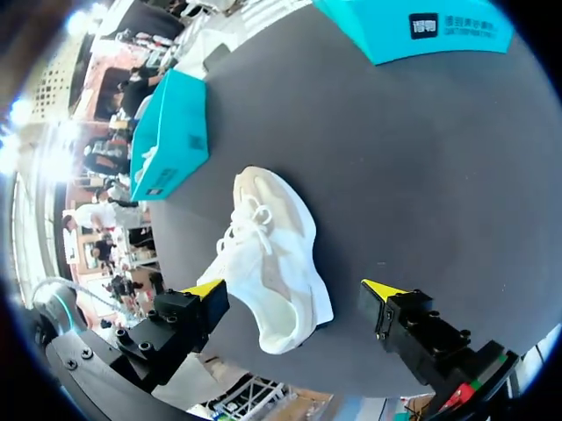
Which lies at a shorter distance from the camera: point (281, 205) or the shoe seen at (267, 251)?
The shoe seen at (267, 251).
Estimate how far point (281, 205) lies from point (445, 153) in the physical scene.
0.243 m.
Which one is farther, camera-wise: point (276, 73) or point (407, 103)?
Point (276, 73).
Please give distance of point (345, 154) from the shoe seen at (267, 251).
0.171 m.
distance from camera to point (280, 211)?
0.246 m.
